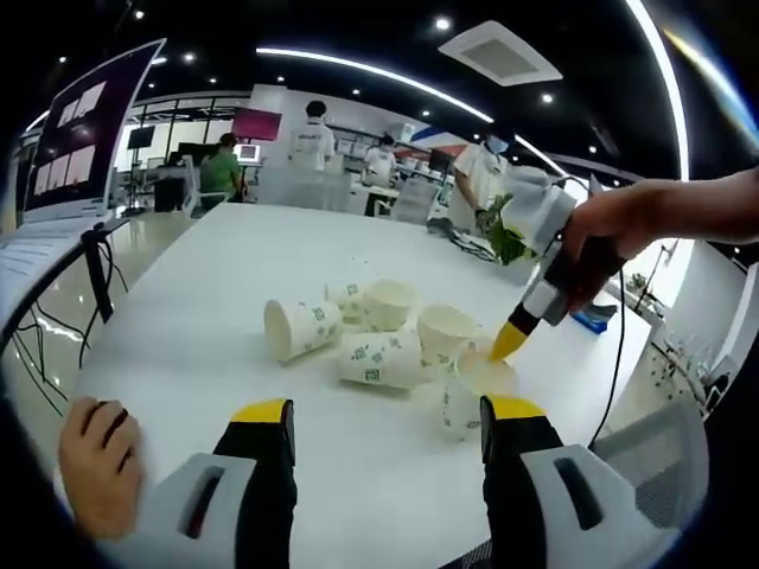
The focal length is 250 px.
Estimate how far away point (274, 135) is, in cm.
205.9
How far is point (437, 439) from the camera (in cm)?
22.7
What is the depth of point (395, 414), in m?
0.250
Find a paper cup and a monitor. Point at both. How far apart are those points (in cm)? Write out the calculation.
Paper cup: pixel (299, 328), depth ≈ 27.0 cm
Monitor: pixel (252, 123), depth ≈ 181.3 cm
Gap in the image plane ≈ 202.8 cm
Depth gap = 181.3 - 27.0 = 154.3 cm
Straight-line distance = √(gap in the image plane² + depth gap²) = √(202.8² + 154.3²) = 254.8 cm
